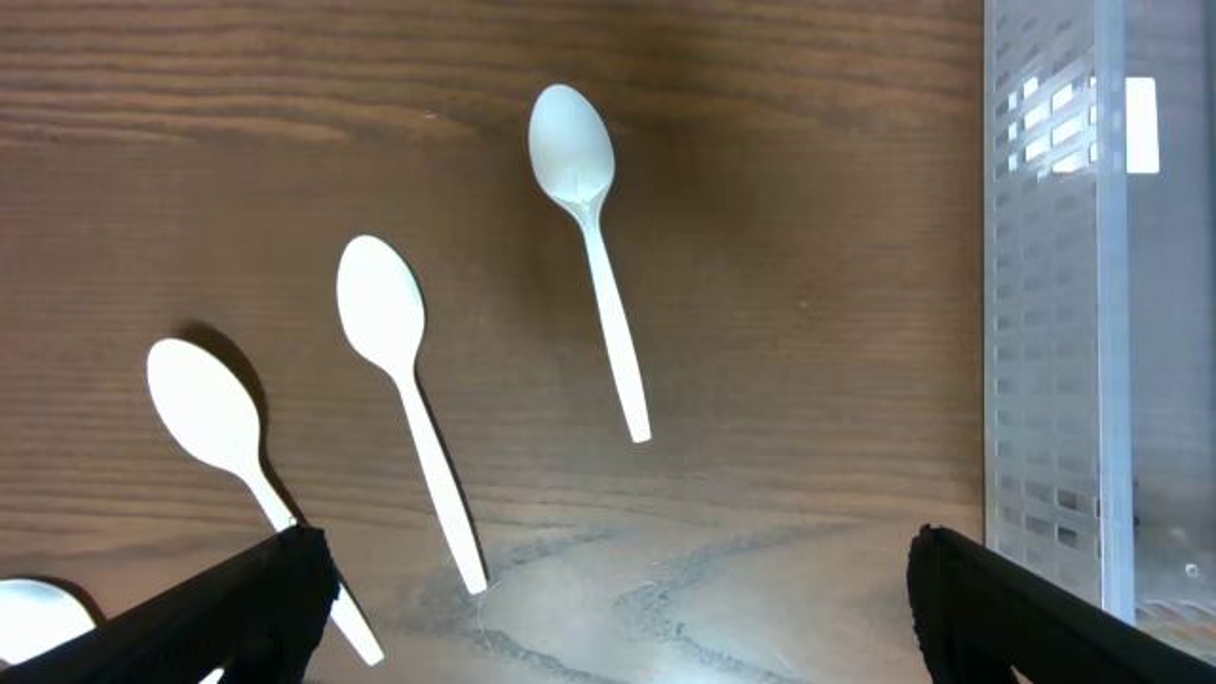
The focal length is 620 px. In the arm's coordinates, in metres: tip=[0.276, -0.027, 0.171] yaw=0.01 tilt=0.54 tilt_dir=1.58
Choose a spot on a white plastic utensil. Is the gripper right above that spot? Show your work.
White plastic utensil: at (567, 133)
Spot straight below the gripper: (607, 454)
Offset right in the picture ≈ -0.021 m
Offset up in the picture ≈ 0.146 m
Picture right, in the arm's axes = (cos(yaw), sin(yaw)) = (cos(0.01), sin(0.01)) = (1.000, 0.010)
Picture up, in the arm's axes = (-sin(yaw), cos(yaw)) = (-0.010, 1.000)
Move = offset right · picture right + offset up · picture up = -0.021 · (1.000, 0.010) + 0.146 · (-0.010, 1.000) = (-0.022, 0.146) m
New position = tip + move = (0.276, -0.027) + (-0.022, 0.146) = (0.254, 0.119) m
Length of the move = √((-0.022)² + 0.146²) = 0.148 m
Lined up (within 0.02 m)? 0.148 ≥ 0.02, so no
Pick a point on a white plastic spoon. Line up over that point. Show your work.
White plastic spoon: at (200, 398)
Spot straight below the gripper: (607, 454)
Offset right in the picture ≈ -0.181 m
Offset up in the picture ≈ 0.023 m
Picture right, in the arm's axes = (cos(yaw), sin(yaw)) = (cos(0.01), sin(0.01)) = (1.000, 0.010)
Picture up, in the arm's axes = (-sin(yaw), cos(yaw)) = (-0.010, 1.000)
Move = offset right · picture right + offset up · picture up = -0.181 · (1.000, 0.010) + 0.023 · (-0.010, 1.000) = (-0.181, 0.021) m
New position = tip + move = (0.276, -0.027) + (-0.181, 0.021) = (0.095, -0.006) m
Length of the move = √((-0.181)² + 0.021²) = 0.182 m
Lined up already (within 0.02 m)? 0.182 ≥ 0.02, so no
